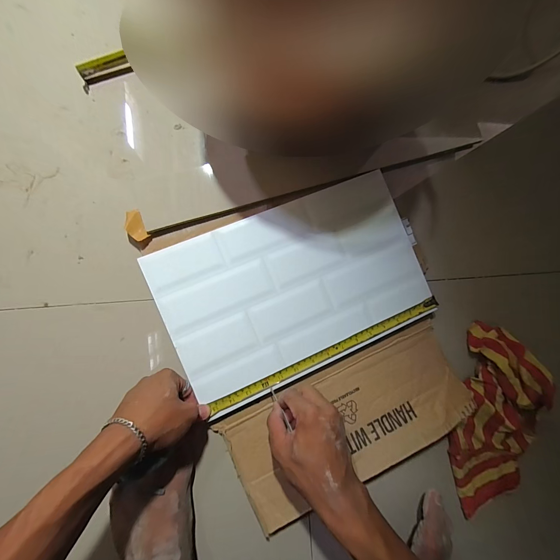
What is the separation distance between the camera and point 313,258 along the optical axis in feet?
1.36

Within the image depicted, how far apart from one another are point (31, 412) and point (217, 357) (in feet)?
0.90

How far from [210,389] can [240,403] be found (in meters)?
0.05

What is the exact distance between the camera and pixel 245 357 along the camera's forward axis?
1.289 feet

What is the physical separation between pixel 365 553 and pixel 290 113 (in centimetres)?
54.1

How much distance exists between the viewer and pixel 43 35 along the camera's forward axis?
1.283 feet

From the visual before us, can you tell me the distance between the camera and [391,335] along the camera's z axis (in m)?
0.44

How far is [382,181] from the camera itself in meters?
0.43

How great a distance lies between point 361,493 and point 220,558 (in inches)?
10.41

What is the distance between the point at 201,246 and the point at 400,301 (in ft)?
1.05

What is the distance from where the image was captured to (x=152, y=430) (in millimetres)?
277

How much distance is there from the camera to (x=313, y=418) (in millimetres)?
302

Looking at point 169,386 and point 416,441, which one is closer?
point 169,386

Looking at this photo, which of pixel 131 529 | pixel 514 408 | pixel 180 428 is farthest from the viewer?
pixel 514 408

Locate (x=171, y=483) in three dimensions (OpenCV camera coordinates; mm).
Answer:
(-142, 267, 353)

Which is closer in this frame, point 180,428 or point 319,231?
point 180,428

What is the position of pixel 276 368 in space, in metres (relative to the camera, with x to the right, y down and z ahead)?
(-0.005, 0.131, 0.397)

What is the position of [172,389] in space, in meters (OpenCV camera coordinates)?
(-0.127, 0.129, 0.318)

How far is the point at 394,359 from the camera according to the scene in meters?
0.45

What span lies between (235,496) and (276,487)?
0.06 m

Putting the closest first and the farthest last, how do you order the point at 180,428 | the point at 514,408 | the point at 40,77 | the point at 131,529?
1. the point at 180,428
2. the point at 131,529
3. the point at 40,77
4. the point at 514,408

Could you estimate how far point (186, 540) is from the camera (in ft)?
1.13
